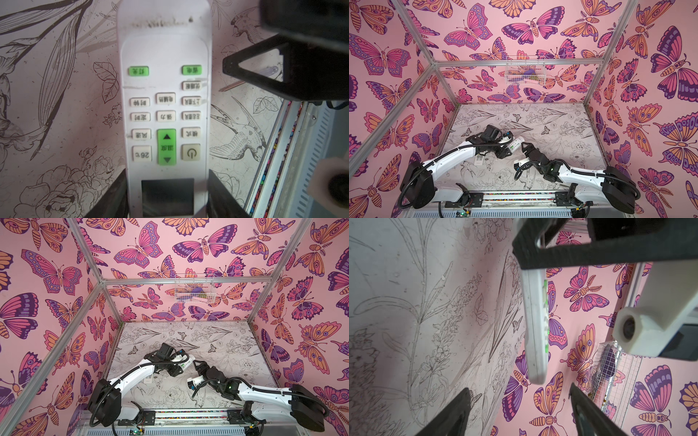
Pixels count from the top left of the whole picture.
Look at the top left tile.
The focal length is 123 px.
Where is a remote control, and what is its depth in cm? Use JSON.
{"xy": [164, 94], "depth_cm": 7.1}
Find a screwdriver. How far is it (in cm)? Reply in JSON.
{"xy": [269, 70], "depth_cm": 27.1}
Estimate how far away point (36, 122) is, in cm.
17.6
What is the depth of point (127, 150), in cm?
7.6
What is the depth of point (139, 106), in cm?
7.2
